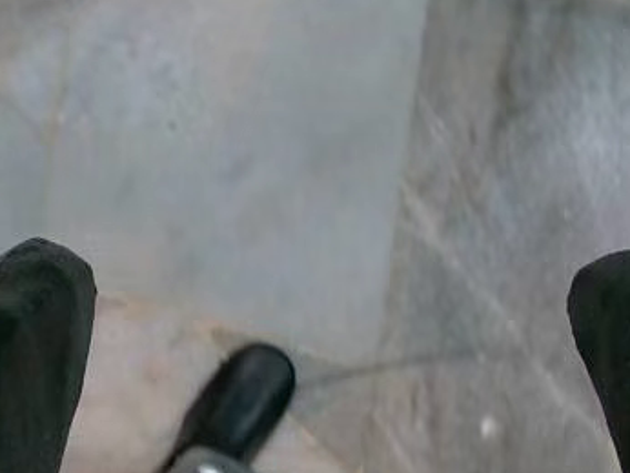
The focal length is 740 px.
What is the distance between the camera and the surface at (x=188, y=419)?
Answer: 64.1 cm.
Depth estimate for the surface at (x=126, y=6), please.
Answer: 65.7 cm.
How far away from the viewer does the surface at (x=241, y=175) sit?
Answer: 66.1 cm.
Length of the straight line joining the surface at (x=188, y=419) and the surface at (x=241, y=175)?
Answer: 22.0 cm.
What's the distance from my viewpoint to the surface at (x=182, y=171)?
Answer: 65.6 cm.
